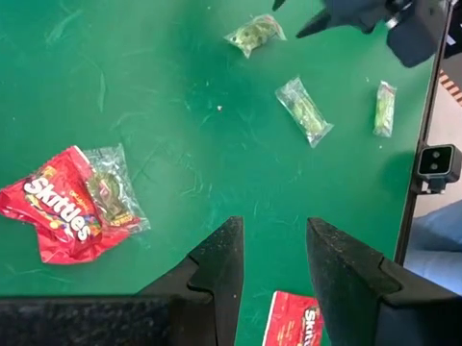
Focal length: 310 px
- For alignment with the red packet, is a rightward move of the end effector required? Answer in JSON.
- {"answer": false}
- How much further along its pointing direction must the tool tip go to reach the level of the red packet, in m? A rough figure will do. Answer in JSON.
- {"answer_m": 0.11}
